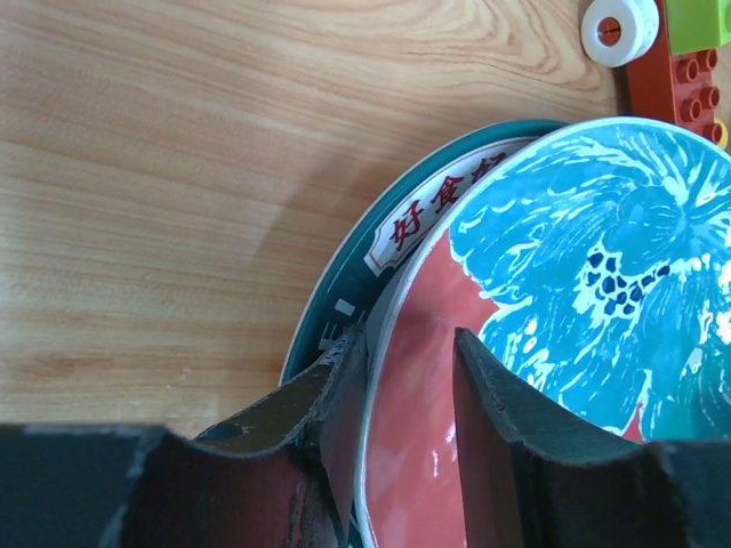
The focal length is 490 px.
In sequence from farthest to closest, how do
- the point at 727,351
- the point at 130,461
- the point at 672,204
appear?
the point at 727,351 → the point at 672,204 → the point at 130,461

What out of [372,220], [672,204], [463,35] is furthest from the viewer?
[672,204]

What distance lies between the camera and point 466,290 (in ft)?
0.521

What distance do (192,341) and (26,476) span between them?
0.109 meters

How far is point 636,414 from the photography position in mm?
207

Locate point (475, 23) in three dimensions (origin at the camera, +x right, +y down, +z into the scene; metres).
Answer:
(0.038, -0.087, 0.168)

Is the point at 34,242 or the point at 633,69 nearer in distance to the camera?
the point at 34,242

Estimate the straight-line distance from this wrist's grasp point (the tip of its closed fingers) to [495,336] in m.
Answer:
0.040

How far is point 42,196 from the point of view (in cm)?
11.9

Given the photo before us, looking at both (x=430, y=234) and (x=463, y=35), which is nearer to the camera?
(x=430, y=234)

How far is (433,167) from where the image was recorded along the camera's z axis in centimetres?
13.8

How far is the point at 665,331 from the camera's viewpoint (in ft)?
0.677

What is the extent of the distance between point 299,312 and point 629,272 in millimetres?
135

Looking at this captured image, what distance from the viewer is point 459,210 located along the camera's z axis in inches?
5.52

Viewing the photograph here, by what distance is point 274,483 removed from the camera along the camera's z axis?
0.046 meters

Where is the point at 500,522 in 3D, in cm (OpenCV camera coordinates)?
(1.9, 3.5, 6.6)

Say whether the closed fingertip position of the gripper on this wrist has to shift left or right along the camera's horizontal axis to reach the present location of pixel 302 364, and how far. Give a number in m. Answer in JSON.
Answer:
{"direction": "left", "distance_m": 0.030}

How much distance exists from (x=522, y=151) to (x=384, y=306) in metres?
0.063

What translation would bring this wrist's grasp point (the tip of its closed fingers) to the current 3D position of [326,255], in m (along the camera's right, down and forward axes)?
(-0.025, -0.025, 0.007)

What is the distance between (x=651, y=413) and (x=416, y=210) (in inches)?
6.21

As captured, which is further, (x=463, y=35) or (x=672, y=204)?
(x=672, y=204)

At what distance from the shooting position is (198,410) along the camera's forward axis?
0.472 ft

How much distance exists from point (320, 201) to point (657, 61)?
147mm

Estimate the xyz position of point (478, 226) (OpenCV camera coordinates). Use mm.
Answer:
(35, -15, 151)

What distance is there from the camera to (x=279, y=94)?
0.459ft

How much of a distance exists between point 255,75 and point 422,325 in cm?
8.5

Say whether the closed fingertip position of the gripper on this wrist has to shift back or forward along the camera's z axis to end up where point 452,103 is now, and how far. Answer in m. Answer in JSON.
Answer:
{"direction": "forward", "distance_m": 0.020}
